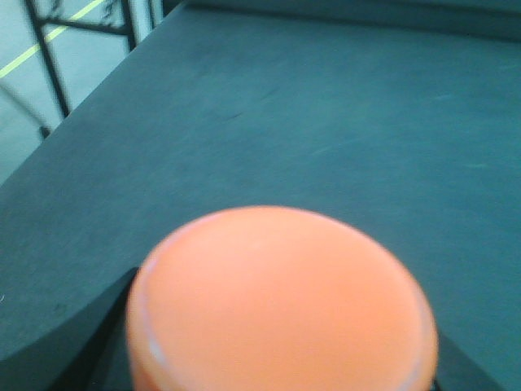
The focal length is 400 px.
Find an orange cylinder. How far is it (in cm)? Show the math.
Location: (257, 297)
Edges: (129, 298), (425, 298)
Apparent size = 425 - 129 = 296 px
True size: about 6.2 cm
Depth = focal length * true size / apparent size = 400 * 6.2 / 296 = 8.4 cm
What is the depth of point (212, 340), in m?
0.075
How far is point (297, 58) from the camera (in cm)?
53.6
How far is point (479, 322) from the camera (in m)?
0.269
